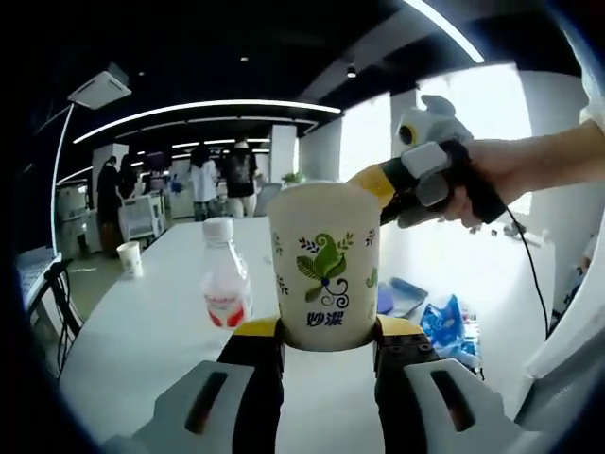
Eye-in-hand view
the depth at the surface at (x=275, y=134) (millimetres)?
5124
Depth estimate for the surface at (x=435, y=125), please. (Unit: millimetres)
149
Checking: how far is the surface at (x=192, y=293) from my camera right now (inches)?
13.1
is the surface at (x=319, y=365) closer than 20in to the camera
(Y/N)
Y
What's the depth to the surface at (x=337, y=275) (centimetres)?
8.2
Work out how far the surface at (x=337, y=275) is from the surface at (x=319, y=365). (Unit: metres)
0.197
